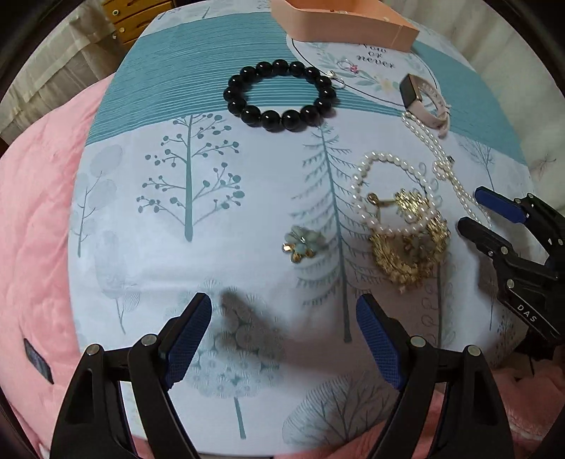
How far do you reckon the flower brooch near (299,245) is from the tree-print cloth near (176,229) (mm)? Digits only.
84
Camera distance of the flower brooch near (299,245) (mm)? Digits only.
138
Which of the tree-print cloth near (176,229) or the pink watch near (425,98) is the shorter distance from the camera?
tree-print cloth
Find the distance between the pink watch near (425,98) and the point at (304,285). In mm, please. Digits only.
244
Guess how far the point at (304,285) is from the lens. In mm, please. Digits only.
135
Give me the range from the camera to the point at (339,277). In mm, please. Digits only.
137
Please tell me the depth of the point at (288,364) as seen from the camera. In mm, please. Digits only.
128
